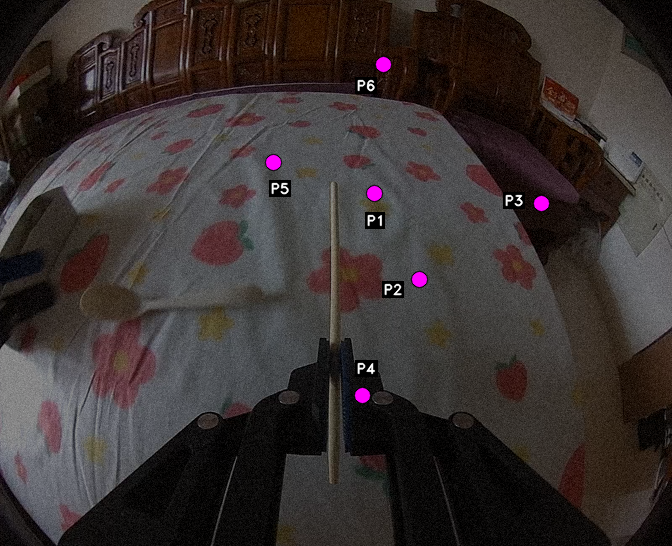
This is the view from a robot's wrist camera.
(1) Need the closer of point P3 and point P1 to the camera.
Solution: Point P1.
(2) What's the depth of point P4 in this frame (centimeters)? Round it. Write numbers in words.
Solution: Eight centimetres.
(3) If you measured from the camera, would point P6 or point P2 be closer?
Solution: Point P2.
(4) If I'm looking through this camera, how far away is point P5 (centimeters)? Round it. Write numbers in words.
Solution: Twenty-six centimetres.
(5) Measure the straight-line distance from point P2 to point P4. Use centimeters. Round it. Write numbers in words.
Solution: Twelve centimetres.
